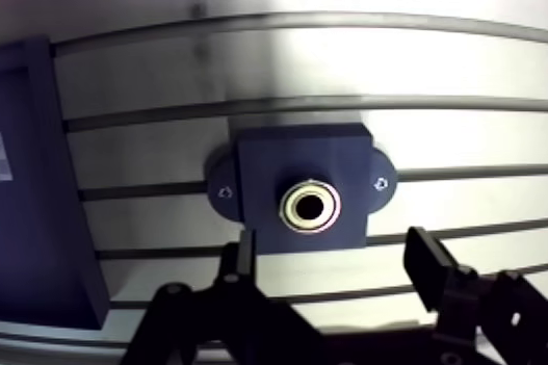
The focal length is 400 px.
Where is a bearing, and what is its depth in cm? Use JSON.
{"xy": [288, 207], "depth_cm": 22.3}
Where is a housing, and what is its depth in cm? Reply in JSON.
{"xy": [303, 156], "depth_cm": 21.7}
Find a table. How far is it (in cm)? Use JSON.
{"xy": [491, 136], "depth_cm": 23.8}
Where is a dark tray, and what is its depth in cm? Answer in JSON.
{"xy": [1, 240], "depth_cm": 26.2}
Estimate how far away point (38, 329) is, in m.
0.318
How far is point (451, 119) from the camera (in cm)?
23.2
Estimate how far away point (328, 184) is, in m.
0.221
